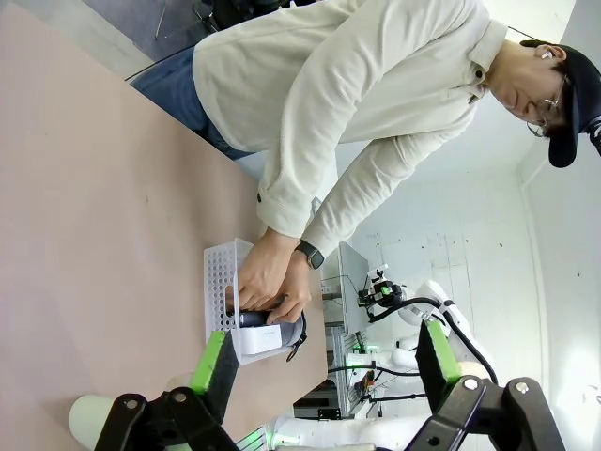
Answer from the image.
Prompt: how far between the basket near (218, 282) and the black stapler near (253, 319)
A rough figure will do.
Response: 11 centimetres

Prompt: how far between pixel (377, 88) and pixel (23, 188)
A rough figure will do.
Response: 57 centimetres

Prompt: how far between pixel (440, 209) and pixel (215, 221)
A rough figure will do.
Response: 319 centimetres

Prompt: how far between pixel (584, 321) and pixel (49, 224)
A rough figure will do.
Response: 329 centimetres

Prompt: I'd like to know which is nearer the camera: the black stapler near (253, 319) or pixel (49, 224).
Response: Pixel (49, 224)

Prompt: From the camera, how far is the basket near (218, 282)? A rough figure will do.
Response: 57 centimetres

